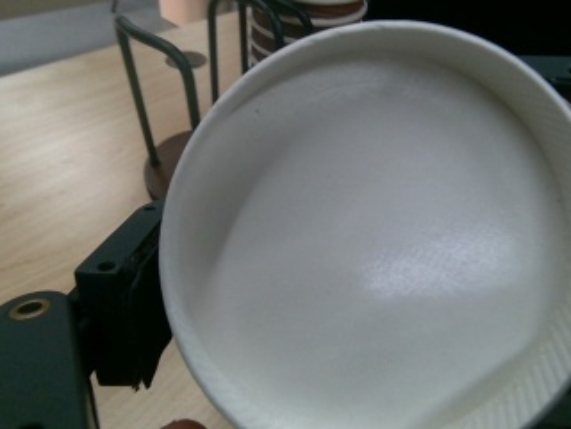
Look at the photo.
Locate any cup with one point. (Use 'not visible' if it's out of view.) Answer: 386,235
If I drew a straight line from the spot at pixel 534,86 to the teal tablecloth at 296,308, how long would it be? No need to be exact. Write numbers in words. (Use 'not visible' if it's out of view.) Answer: not visible
